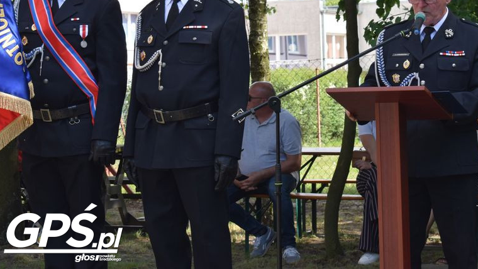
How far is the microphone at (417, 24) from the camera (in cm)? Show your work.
Opposite edges: (421, 12), (414, 33)
Real size across the view ~ 10.5 cm
Apparent size = sqrt((421 - 414)**2 + (33 - 12)**2) = 22 px
Focal length ~ 1500 px
Distance = focal length * real size / apparent size = 1500 * 10.5 / 22 = 715.9 cm
